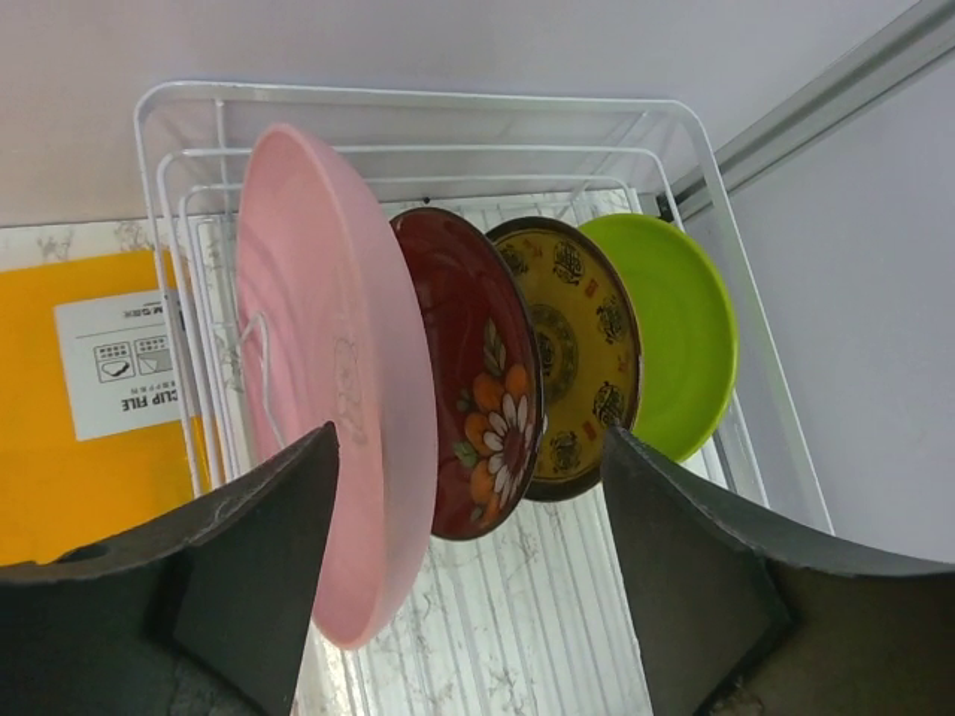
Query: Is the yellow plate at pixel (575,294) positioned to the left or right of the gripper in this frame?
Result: Hmm, right.
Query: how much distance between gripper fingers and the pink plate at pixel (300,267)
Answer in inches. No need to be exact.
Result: 5 in from the fingertips.
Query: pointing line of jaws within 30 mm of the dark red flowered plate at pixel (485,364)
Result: no
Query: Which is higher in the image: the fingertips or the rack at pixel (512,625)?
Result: In the image, the fingertips appear higher than the rack at pixel (512,625).
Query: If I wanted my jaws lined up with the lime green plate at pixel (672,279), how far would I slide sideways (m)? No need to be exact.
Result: Approximately 0.11 m to the right.
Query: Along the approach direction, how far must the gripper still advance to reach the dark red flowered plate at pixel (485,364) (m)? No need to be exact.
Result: About 0.09 m, forward only.
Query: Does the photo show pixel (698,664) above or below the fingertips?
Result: Pixel (698,664) appears below the fingertips in the photo.
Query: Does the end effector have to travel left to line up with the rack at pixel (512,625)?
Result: no
